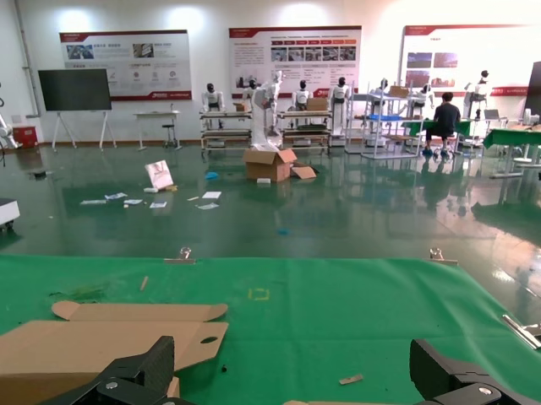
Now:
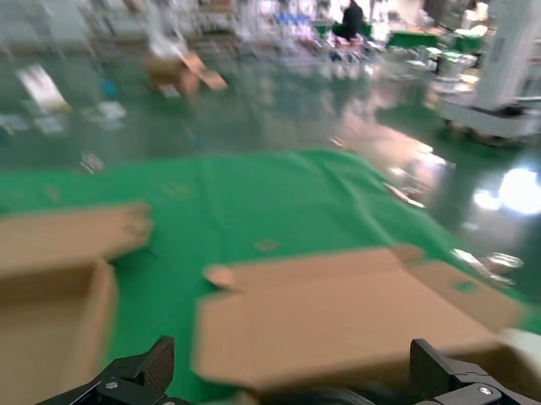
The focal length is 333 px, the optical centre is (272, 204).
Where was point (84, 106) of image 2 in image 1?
[189, 188]
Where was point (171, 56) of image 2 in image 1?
[267, 148]
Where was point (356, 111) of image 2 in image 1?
[450, 207]
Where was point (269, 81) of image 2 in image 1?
[358, 173]
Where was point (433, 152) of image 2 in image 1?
out of view
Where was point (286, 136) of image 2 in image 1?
[373, 229]
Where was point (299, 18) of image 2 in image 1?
[392, 118]
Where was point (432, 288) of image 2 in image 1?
out of view
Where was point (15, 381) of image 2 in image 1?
out of view
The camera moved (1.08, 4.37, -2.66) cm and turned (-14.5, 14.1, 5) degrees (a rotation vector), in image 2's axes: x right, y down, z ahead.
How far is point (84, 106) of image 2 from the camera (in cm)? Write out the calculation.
In image 1: (189, 188)
Lens distortion: small
Without the rotation = (189, 188) rotated by (14.5, -14.1, -5) degrees = (82, 107)
Parallax in x = 82 - 84 = -2 px, too small to triangulate
Estimated depth ≈ 362.3 cm
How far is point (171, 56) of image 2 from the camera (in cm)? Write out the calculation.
In image 1: (267, 148)
Lens distortion: small
Without the rotation = (267, 148) rotated by (14.5, -14.1, -5) degrees = (169, 56)
Parallax in x = 169 - 171 = -2 px, too small to triangulate
Estimated depth ≈ 404.4 cm
